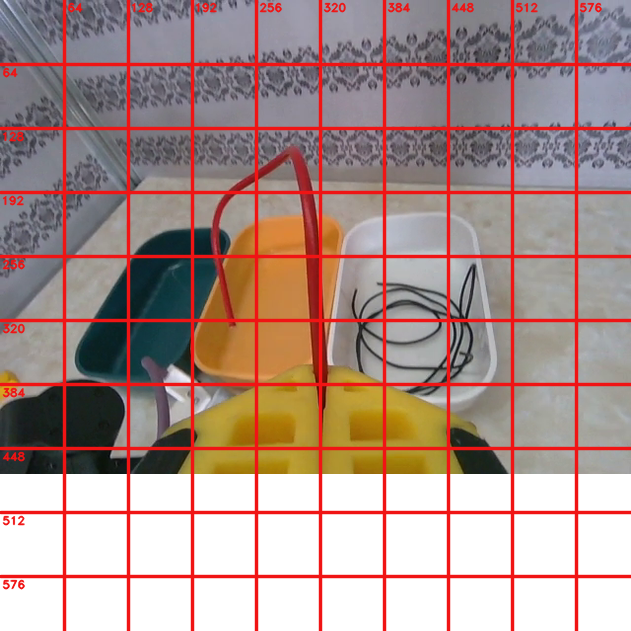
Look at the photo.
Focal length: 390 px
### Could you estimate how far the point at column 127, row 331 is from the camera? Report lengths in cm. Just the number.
56.2

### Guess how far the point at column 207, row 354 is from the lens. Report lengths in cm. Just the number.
46.5

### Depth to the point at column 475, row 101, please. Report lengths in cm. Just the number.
51.8

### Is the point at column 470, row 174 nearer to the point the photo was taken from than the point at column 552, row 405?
No.

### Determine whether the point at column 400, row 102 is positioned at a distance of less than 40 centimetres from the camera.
No.

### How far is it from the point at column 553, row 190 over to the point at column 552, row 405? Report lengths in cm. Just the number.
32.3

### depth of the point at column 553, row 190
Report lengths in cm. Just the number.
56.3

